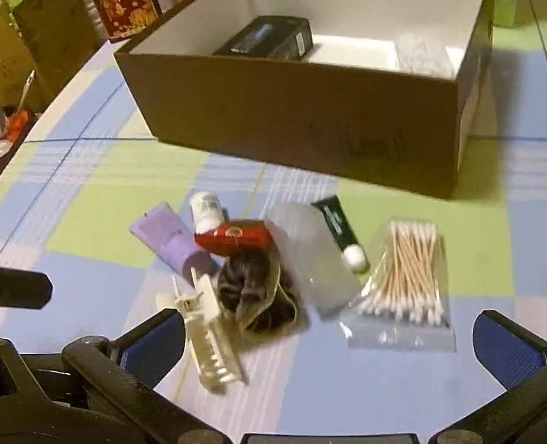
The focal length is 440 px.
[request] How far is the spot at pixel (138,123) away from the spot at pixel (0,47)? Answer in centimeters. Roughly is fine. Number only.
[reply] 97
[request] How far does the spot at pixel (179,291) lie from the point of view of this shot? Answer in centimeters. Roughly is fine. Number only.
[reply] 35
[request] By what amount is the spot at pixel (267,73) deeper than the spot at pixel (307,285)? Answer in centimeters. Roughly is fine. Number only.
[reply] 4
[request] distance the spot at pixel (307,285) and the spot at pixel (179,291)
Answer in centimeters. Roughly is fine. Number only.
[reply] 12
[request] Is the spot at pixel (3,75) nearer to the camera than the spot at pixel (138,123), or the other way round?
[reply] spot at pixel (138,123)
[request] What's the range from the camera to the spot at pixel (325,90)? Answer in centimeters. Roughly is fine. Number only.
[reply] 32
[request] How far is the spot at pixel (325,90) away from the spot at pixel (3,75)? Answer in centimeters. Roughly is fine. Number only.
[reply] 129
